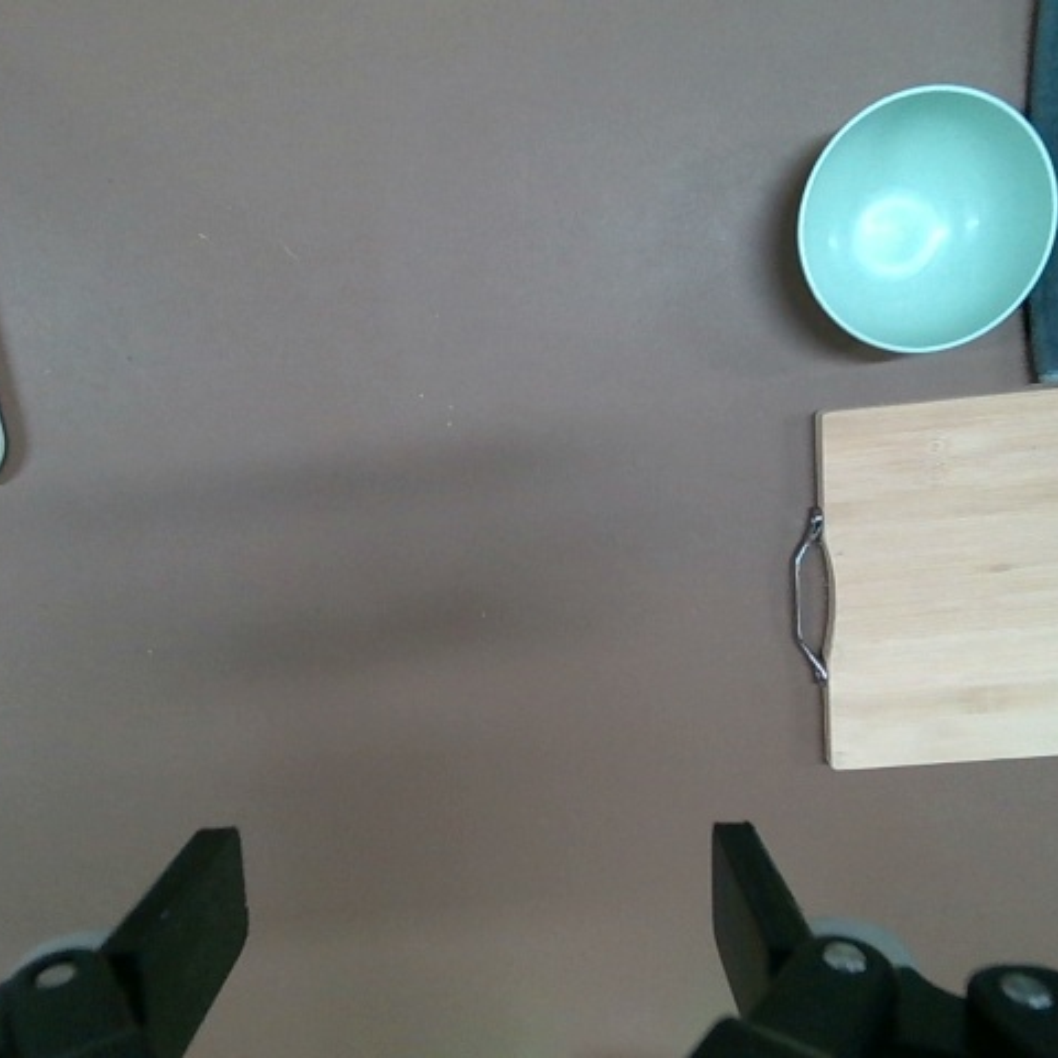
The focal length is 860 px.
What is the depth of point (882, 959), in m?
0.106
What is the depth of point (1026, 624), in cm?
52.9
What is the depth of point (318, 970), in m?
0.630
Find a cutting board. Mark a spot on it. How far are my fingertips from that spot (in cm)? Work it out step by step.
Where the fingertips would meet: at (480, 842), depth ≈ 16.4 cm
Cutting board: at (1028, 596), depth ≈ 52.5 cm
Forward = object depth − fingertip depth = 52.5 − 16.4 = 36.1 cm
Right of the fingertips ≈ 31.6 cm
Down from the fingertips ≈ -2.0 cm
Distance = √(forward² + right² + down²) = √(36.1² + 31.6² + (-2.0)²) = 48.0 cm
